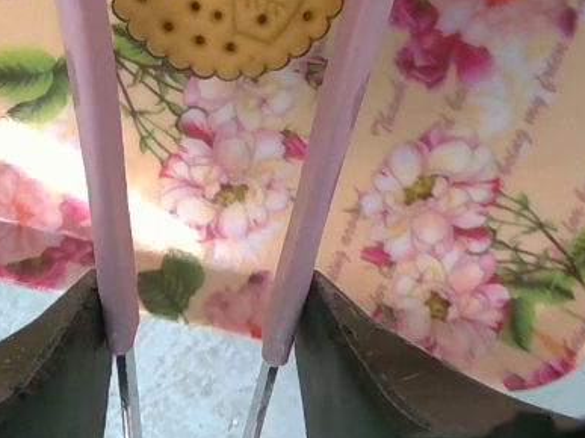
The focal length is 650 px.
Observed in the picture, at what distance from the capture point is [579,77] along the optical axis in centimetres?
17.0

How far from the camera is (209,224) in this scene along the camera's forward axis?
0.188 meters

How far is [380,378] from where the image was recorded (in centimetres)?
8.6

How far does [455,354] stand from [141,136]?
11.0 centimetres

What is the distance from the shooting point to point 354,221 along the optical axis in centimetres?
18.7

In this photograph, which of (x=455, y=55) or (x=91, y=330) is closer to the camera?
(x=91, y=330)

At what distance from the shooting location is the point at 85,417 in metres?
0.106

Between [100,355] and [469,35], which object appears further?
[469,35]

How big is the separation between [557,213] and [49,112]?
5.57 inches

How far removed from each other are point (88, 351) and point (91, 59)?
50mm

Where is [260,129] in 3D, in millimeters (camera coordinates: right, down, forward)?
(-9, -24, 175)

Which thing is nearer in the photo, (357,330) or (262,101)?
(357,330)

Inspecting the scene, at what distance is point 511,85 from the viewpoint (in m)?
0.170

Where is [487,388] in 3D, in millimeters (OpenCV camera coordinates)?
(24, 21, 84)

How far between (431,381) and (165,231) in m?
0.119

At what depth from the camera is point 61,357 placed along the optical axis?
9.1 cm

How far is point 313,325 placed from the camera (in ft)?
0.396

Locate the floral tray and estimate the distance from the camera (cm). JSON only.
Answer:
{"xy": [467, 219], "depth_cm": 18.7}
